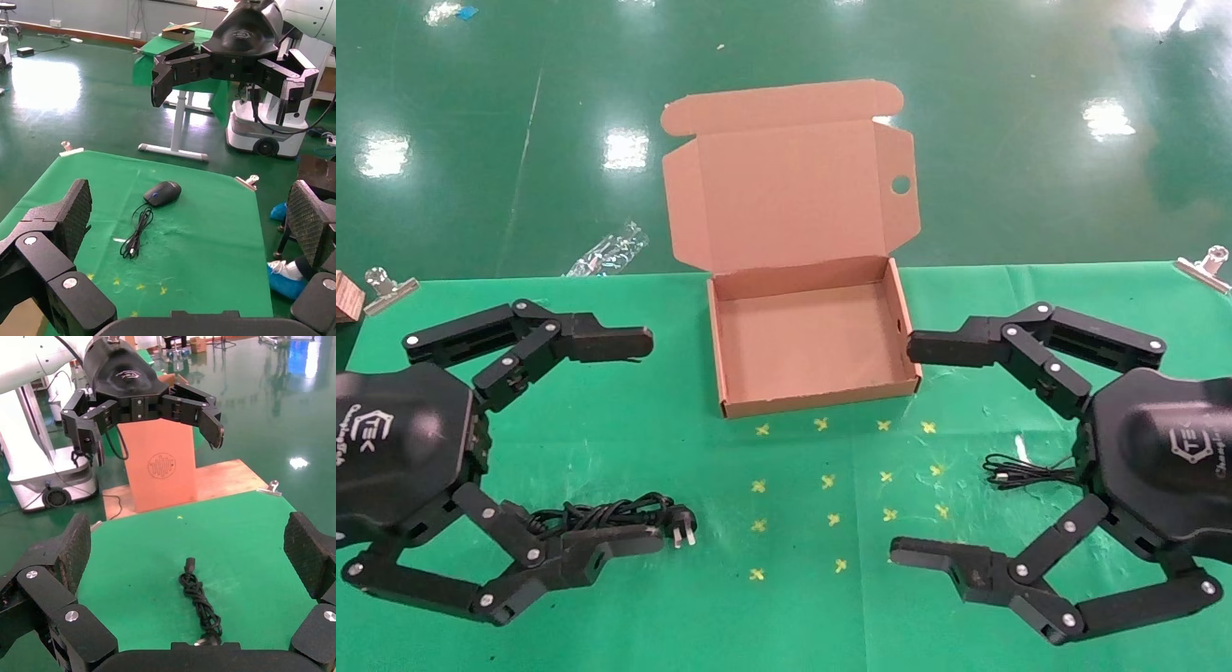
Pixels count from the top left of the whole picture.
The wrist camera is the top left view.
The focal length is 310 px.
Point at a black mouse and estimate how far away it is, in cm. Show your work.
Pixel: (162, 192)
Opposite edges: (147, 203), (179, 184)
Size in the image = sqrt((179 - 147)**2 + (203 - 184)**2) = 37 px
True size ~ 9.6 cm
Distance from the camera = focal length * true size / size in the image = 310 * 9.6 / 37 = 80.4 cm
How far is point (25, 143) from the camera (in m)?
2.14
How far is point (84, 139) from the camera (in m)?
2.26
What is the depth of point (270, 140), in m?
2.25
